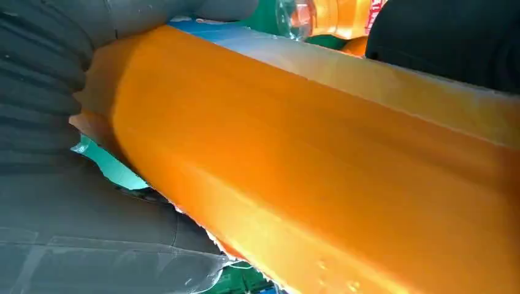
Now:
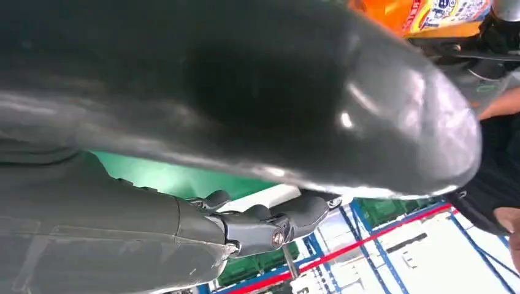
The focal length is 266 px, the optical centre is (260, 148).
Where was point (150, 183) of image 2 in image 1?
hidden
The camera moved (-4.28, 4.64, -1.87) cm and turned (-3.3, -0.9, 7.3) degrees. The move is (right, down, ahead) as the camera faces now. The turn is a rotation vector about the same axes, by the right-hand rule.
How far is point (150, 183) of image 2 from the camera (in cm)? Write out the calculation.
In image 1: hidden, so can't triangulate
Depth ≈ 60.1 cm
